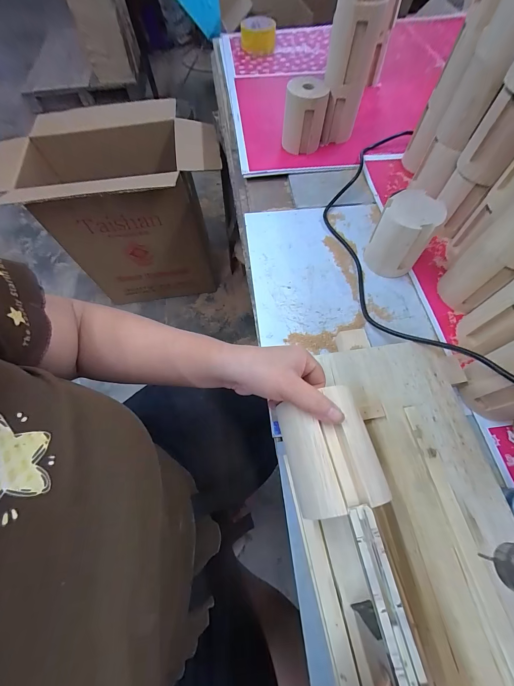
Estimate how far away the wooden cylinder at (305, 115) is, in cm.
57.3
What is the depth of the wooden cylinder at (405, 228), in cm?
42.3
